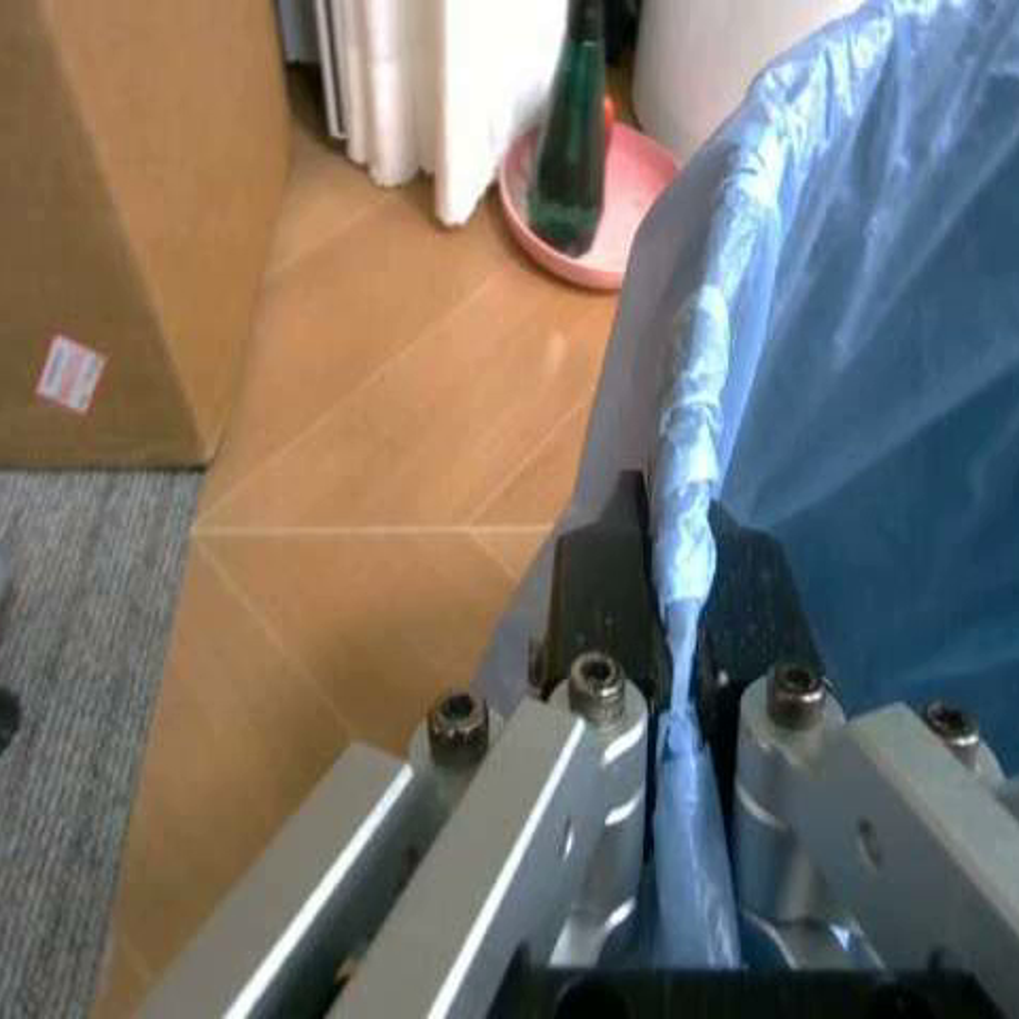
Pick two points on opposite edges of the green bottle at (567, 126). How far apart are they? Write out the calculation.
Physical span ≈ 6.0 cm
Endpoints: (544, 124), (607, 130)
Apparent span = sqrt((607 - 544)^2 + (130 - 124)^2) = 63 px
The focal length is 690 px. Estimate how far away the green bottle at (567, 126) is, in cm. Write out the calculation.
Depth = focal length * physical span / apparent span = 690 * 6.0 / 63 = 65.7 cm
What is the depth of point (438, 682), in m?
0.48
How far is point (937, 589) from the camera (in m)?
0.25
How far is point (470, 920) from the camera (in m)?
0.06
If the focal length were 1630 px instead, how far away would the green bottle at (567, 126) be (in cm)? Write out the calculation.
Depth = focal length * physical span / apparent span = 1630 * 6.0 / 63 = 155.2 cm
